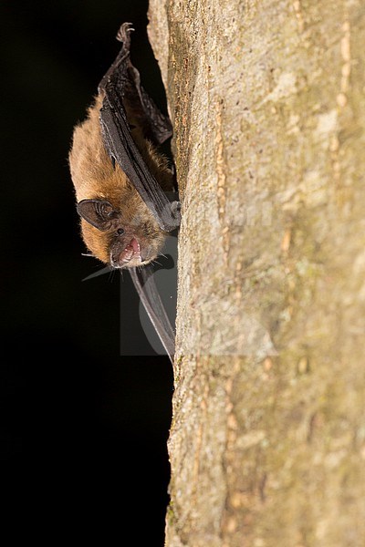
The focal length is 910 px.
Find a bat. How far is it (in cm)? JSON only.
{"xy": [126, 181], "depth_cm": 19.4}
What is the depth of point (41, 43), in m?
0.226
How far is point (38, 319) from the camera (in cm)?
23.6
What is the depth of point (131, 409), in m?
0.249
